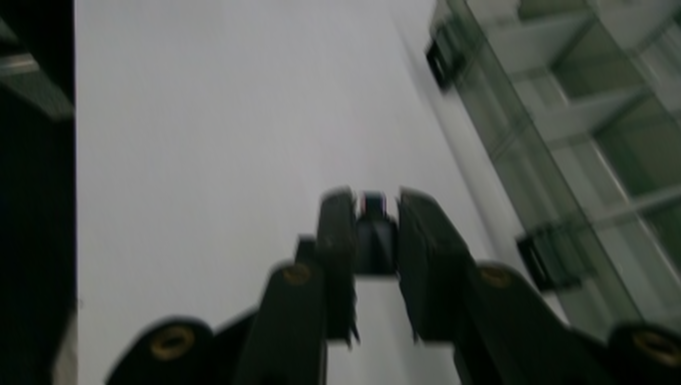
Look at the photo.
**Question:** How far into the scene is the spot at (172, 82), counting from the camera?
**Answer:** 8.0 inches from the camera.

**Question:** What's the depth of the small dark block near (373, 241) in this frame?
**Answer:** I'd estimate 3.5 inches.

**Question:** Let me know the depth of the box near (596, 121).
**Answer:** 6.9 inches or so.

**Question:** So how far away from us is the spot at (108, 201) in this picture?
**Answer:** It's 6.9 inches away.

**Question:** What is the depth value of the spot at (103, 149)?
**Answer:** 7.3 inches.

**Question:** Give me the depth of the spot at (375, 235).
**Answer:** About 3.5 inches.

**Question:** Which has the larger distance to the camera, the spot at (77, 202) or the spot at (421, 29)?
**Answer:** It would be the spot at (421, 29).

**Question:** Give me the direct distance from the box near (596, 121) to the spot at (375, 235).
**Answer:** Roughly 6.2 inches.

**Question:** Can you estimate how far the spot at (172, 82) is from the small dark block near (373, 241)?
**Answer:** I'd say 6.9 inches.

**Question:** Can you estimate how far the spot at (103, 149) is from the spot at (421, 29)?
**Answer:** Close to 7.9 inches.

